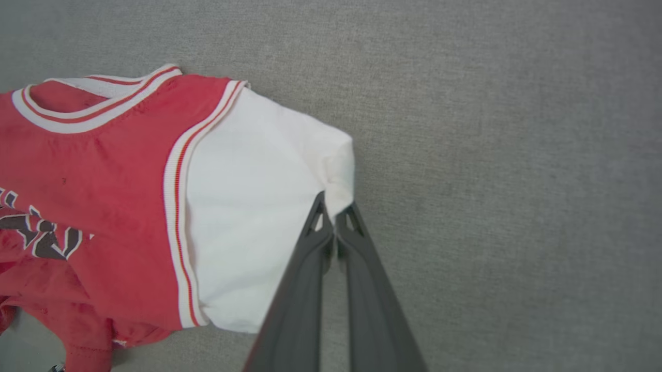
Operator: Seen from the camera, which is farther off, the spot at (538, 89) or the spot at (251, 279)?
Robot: spot at (538, 89)
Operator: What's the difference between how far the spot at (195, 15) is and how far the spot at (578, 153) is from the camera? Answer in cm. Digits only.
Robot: 6.6
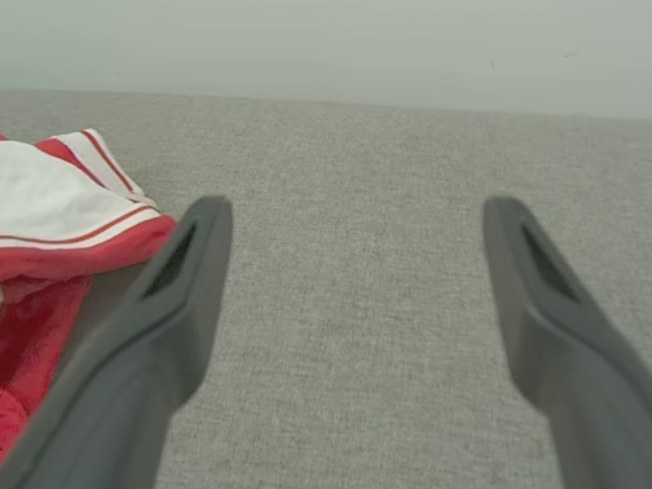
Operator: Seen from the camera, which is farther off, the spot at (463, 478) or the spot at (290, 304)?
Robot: spot at (290, 304)
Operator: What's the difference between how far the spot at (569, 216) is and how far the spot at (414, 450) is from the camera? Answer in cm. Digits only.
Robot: 9.9
